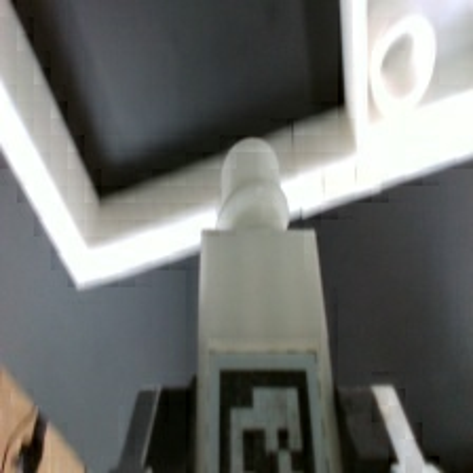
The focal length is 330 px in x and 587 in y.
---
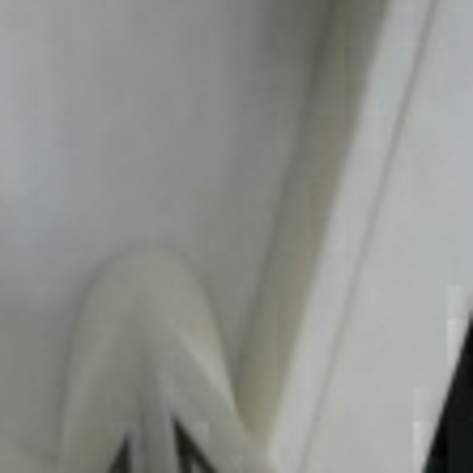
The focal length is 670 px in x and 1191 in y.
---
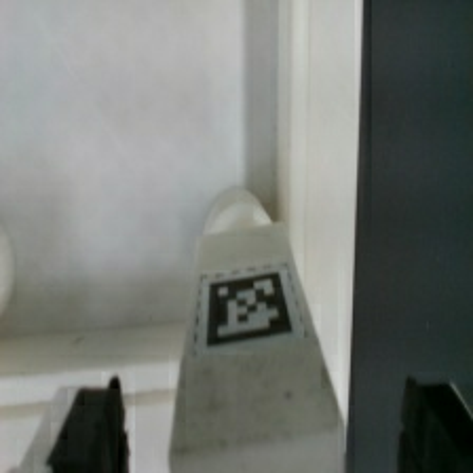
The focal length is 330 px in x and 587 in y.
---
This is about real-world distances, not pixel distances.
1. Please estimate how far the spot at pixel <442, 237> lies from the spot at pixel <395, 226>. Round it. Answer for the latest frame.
3 centimeters
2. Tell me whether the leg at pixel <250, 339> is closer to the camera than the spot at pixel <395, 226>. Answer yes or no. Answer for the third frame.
yes
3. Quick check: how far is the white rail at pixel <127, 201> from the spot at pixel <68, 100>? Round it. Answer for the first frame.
5 centimeters
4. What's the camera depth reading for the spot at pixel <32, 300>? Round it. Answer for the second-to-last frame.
14 centimeters
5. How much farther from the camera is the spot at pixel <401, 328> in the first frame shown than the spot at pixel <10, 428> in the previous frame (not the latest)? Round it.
18 centimeters
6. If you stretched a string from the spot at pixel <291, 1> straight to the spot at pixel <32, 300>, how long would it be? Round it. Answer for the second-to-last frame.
6 centimeters
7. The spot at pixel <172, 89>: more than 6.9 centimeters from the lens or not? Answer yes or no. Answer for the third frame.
yes
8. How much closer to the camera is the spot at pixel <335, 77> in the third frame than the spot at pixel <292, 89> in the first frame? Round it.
9 centimeters
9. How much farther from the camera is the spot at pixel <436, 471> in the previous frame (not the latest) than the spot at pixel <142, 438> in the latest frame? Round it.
3 centimeters
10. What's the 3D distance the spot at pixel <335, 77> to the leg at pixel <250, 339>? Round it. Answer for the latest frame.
8 centimeters
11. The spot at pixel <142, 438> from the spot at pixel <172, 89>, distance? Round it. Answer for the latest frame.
8 centimeters
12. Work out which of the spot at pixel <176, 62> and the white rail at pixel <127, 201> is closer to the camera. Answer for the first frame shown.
the spot at pixel <176, 62>
